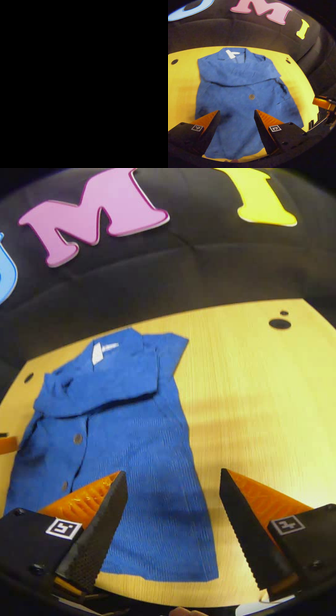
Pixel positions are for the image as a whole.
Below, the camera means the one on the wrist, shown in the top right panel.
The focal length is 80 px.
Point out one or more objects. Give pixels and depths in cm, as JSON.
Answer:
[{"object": "blue button-up garment", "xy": [237, 93], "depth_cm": 27.3}, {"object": "yellow table", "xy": [174, 93], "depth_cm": 18.5}]

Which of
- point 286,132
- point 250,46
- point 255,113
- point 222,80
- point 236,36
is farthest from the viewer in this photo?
point 250,46

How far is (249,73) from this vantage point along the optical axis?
33.7 cm

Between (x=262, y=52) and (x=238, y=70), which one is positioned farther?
(x=262, y=52)

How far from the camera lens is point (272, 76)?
0.368 meters

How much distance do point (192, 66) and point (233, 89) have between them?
27.2 cm

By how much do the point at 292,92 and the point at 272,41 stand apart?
1.438 feet

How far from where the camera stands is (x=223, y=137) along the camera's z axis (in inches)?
6.34

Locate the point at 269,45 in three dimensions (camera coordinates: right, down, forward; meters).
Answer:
(0.161, -0.352, 0.533)

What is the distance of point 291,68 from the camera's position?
22.25 inches

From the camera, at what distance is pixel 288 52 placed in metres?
0.648

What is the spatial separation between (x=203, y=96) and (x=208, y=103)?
0.127ft

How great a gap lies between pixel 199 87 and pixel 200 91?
2.2 centimetres

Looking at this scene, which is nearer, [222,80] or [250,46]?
[222,80]

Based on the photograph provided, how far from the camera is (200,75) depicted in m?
0.274

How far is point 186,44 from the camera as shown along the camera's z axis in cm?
30.0

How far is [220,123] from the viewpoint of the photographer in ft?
0.617

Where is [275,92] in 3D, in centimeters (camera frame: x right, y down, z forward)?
(10.5, 4.2, 31.1)
